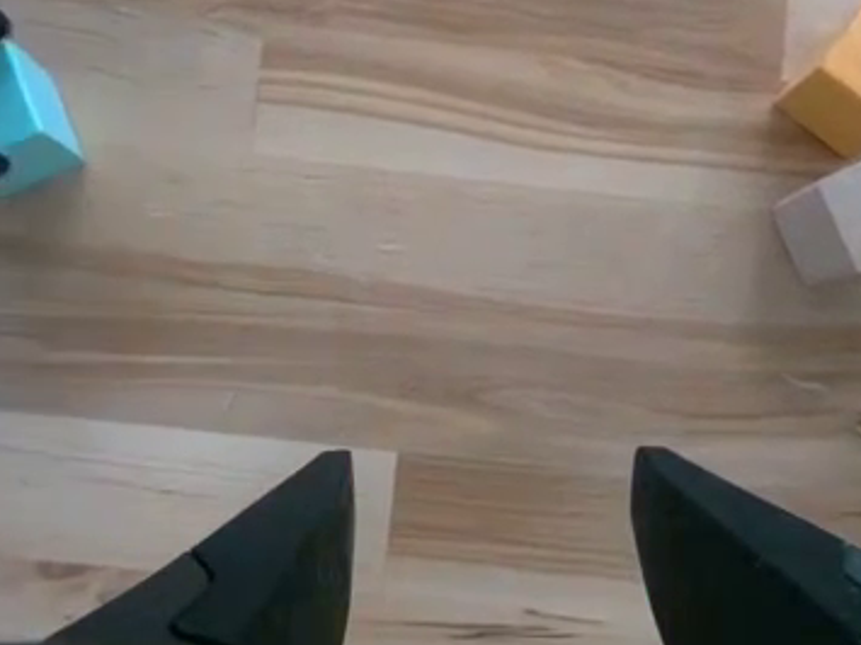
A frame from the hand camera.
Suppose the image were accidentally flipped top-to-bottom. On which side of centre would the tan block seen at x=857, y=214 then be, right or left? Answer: right
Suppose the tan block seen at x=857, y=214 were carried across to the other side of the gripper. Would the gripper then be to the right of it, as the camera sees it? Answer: yes
